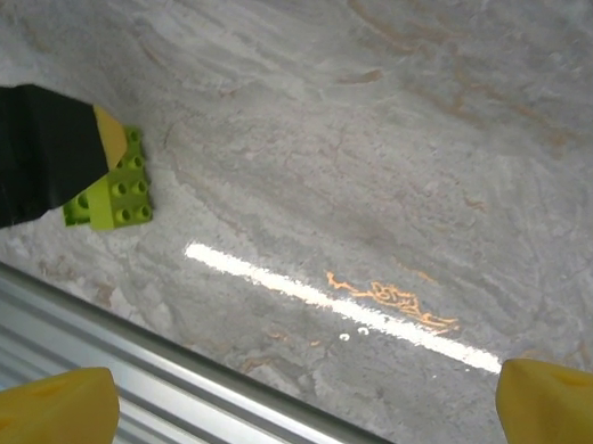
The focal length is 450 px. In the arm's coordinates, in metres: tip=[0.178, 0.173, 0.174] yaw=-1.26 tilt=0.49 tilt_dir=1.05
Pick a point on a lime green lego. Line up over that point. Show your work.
Lime green lego: pixel (115, 202)
Spot straight below the gripper: (403, 255)
Error right in the image ~ -0.172 m
Error up in the image ~ 0.031 m
Image right, in the arm's axes = (cos(yaw), sin(yaw)) = (cos(-1.26), sin(-1.26)) = (0.306, -0.952)
Image up, in the arm's axes = (-sin(yaw), cos(yaw)) = (0.952, 0.306)
Move = error right * image right + error up * image up = -0.172 * (0.306, -0.952) + 0.031 * (0.952, 0.306) = (-0.023, 0.173) m
Goal = tip + move = (0.178, 0.173) + (-0.023, 0.173) = (0.155, 0.346) m
Length of the move = sqrt((-0.023)**2 + 0.173**2) = 0.175 m
Already lined up (within 0.02 m)? 0.175 >= 0.02, so no
